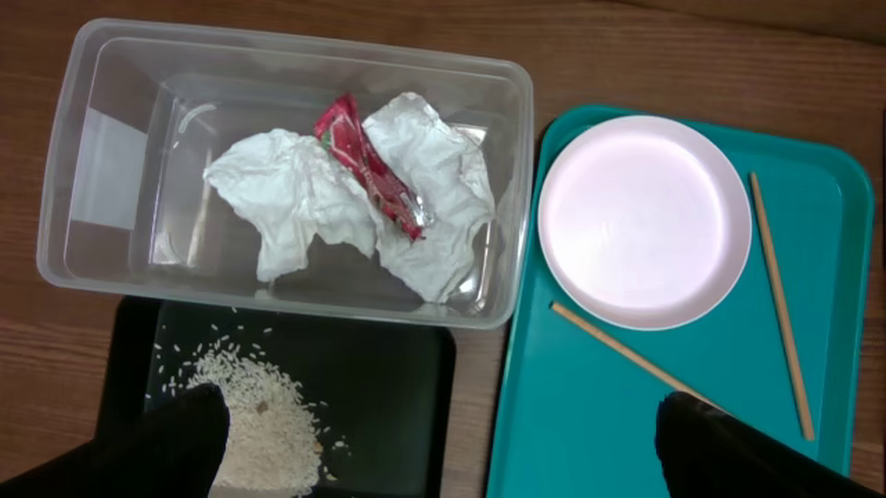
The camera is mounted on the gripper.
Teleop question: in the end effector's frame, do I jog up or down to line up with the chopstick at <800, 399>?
Down.
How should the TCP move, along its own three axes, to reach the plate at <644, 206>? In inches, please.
7 inches to the right, 3 inches down, 12 inches forward.
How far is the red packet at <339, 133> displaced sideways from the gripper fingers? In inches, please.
3 inches to the left.
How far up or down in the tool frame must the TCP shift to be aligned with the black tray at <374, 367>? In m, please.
0.19 metres down.
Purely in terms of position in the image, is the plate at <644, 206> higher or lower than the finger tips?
Higher.
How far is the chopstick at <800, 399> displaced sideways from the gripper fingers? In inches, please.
12 inches to the right.
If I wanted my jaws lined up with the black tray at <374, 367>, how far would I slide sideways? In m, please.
0.06 metres to the left.
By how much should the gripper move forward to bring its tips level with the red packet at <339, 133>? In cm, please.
Roughly 30 centimetres.
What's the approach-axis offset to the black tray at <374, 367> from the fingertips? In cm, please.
Roughly 24 centimetres.
